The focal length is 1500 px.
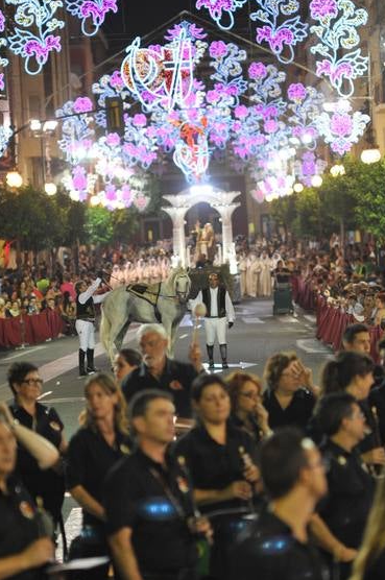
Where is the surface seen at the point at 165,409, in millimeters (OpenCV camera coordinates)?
(-120, 528, 6629)

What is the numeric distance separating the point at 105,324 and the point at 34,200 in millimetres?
32622

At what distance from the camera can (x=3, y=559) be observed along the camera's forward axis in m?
5.91

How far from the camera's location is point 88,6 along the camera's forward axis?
122 ft

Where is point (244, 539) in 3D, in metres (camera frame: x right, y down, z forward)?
(0.18, 0.84, 5.02)

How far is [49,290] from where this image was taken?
1702 inches

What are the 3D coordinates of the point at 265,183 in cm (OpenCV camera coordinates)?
(369, -540, 7616)

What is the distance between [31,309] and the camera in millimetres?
40426

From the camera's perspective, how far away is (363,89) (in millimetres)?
68590

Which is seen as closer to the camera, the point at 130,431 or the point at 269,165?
the point at 130,431

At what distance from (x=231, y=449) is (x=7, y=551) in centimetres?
195

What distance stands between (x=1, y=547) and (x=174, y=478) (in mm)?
1027

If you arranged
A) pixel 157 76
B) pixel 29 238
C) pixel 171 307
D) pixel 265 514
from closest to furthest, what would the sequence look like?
pixel 265 514
pixel 171 307
pixel 157 76
pixel 29 238

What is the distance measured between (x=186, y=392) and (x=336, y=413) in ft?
11.4

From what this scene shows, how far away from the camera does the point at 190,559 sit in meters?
6.67

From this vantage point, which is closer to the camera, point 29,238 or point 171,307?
point 171,307

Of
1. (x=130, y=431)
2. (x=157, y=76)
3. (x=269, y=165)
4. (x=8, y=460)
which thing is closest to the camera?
(x=8, y=460)

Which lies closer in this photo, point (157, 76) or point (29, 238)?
point (157, 76)

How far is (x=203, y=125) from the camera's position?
5466cm

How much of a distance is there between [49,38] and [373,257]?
1855 cm

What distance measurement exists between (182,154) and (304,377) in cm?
4540

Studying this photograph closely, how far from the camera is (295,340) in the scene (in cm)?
3489

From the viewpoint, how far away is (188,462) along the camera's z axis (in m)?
7.65
